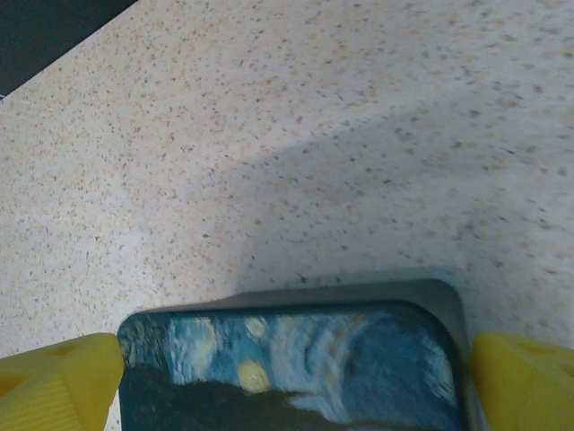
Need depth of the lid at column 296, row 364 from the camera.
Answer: 0.103m.
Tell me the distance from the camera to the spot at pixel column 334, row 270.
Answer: Depth: 0.178m.
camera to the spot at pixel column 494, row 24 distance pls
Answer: Maybe 0.148m.
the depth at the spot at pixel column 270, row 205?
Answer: Around 0.198m.
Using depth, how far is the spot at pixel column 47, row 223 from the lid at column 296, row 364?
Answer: It's about 0.299m.
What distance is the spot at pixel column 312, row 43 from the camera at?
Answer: The camera is 0.189m from the spot at pixel column 312, row 43.
